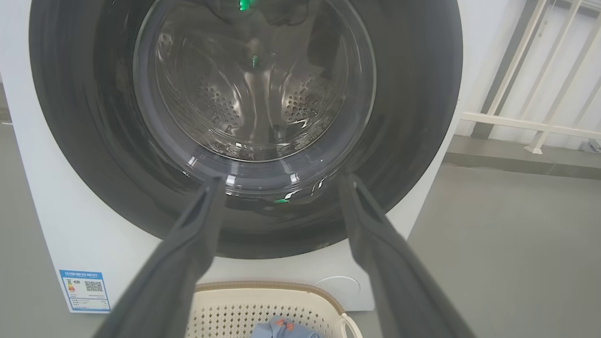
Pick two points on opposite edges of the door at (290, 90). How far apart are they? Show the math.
True span ~ 45.9 cm
Edges: (36, 90), (458, 90)
Apparent span = 458 - 36 = 422 px
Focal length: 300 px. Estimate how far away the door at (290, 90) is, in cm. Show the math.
Depth = focal length * true span / apparent span = 300 * 45.9 / 422 = 32.6 cm
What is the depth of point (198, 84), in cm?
38.4
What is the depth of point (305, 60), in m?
0.379
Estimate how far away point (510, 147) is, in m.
1.363
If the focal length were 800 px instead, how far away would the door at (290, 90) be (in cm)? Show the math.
Depth = focal length * true span / apparent span = 800 * 45.9 / 422 = 87.0 cm
